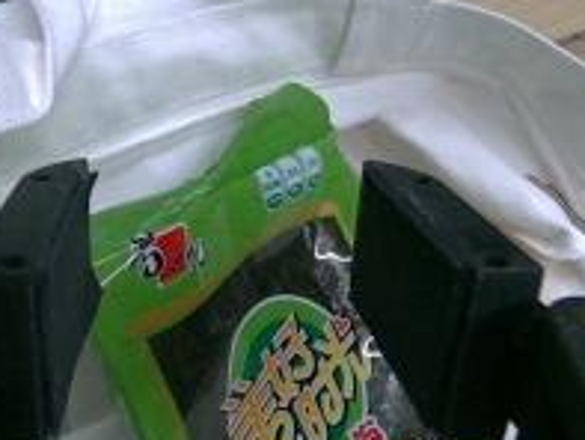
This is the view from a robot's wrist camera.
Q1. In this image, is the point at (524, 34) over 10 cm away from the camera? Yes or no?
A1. yes

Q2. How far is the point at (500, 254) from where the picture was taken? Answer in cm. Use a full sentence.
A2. The point at (500, 254) appears at a camera distance of 8.9 cm.

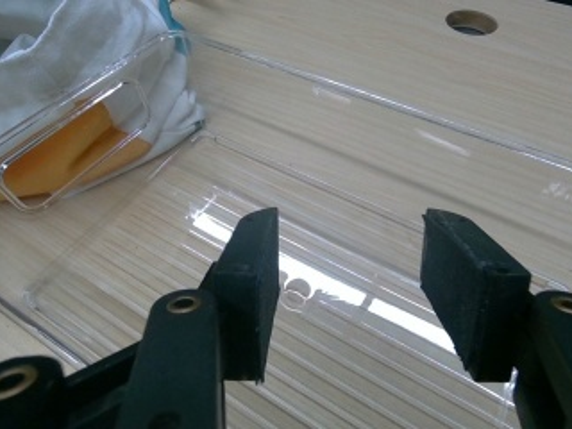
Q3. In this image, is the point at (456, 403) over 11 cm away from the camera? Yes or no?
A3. yes

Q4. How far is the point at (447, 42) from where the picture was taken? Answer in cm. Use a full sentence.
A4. The point at (447, 42) appears at a camera distance of 34.4 cm.

